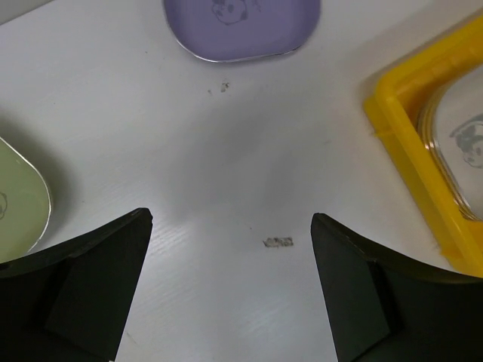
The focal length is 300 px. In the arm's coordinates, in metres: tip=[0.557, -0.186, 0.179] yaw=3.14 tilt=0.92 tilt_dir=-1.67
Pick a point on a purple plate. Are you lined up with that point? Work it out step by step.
Purple plate: at (220, 30)
Where the gripper would land, going straight down: (216, 205)
Error right in the image ≈ 0.002 m
Error up in the image ≈ 0.173 m
Image right, in the arm's axes = (cos(yaw), sin(yaw)) = (cos(3.14), sin(3.14)) = (-1.000, 0.002)
Image up, in the arm's axes = (-sin(yaw), cos(yaw)) = (-0.002, -1.000)
Move = error right × image right + error up × image up = 0.002 × (-1.000, 0.002) + 0.173 × (-0.002, -1.000) = (-0.002, -0.173) m
Goal = tip + move = (0.557, -0.186) + (-0.002, -0.173) = (0.555, -0.359) m
Distance to move = √((-0.002)² + (-0.173)²) = 0.173 m
Lined up (within 0.02 m)? 0.173 ≥ 0.02, so no
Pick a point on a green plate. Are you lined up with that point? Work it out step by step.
Green plate: at (26, 205)
Where the gripper would land, going straight down: (216, 205)
Error right in the image ≈ -0.177 m
Error up in the image ≈ 0.000 m
Image right, in the arm's axes = (cos(yaw), sin(yaw)) = (cos(3.14), sin(3.14)) = (-1.000, 0.002)
Image up, in the arm's axes = (-sin(yaw), cos(yaw)) = (-0.002, -1.000)
Move = error right × image right + error up × image up = -0.177 × (-1.000, 0.002) + 0.000 × (-0.002, -1.000) = (0.177, 0.000) m
Goal = tip + move = (0.557, -0.186) + (0.177, 0.000) = (0.734, -0.186) m
Distance to move = √(0.177² + 0.000²) = 0.177 m
Lined up (within 0.02 m)? 0.177 ≥ 0.02, so no
